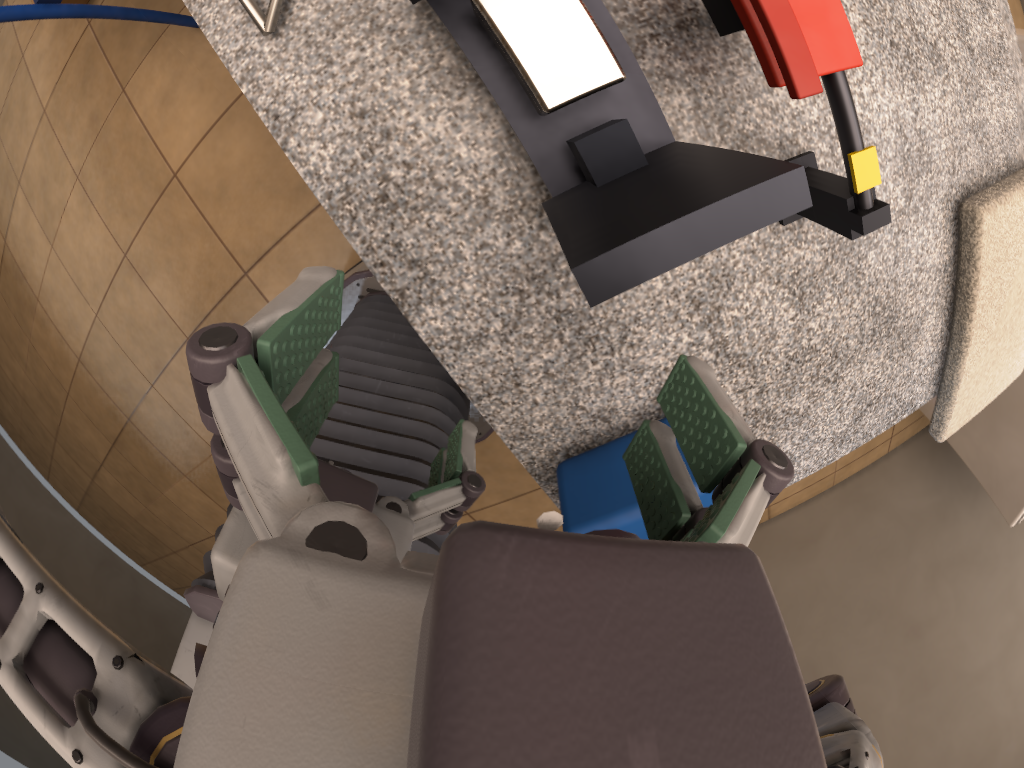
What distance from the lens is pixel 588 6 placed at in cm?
19.8

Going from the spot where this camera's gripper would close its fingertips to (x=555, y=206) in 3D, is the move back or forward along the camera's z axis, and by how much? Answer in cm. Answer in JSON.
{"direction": "forward", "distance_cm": 12.5}

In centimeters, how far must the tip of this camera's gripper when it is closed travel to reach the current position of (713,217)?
11.1

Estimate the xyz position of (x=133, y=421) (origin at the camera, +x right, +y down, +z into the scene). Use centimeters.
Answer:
(-200.4, 19.9, 147.8)

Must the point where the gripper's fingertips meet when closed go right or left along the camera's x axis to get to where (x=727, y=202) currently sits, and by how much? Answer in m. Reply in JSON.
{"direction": "right", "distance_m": 0.093}

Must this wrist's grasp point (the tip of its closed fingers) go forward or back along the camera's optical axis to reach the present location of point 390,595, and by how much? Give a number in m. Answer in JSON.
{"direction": "back", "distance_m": 0.095}

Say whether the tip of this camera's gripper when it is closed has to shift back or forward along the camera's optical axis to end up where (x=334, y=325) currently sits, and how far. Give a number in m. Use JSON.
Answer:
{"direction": "back", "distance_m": 0.019}

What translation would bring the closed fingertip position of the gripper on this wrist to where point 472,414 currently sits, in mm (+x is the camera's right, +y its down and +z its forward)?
(-104, 86, 963)

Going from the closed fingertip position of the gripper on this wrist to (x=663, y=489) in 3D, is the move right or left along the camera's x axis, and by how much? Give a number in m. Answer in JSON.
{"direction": "right", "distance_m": 0.053}

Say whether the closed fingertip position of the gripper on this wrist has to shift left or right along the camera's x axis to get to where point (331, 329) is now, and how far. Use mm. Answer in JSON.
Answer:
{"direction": "left", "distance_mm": 52}

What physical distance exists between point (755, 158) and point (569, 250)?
11.3cm

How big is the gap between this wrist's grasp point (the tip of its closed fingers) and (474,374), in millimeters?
286

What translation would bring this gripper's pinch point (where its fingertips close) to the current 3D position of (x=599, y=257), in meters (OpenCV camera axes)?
(0.039, -0.049, 0.022)

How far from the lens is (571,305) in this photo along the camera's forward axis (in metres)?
0.38

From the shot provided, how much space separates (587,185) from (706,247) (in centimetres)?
14.4

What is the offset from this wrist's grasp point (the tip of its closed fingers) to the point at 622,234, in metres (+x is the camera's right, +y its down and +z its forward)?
(0.051, -0.062, 0.027)

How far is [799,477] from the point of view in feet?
1.78

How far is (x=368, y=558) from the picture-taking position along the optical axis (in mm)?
46

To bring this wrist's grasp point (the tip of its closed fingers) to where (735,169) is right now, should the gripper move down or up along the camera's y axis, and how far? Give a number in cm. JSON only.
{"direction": "up", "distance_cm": 10.3}
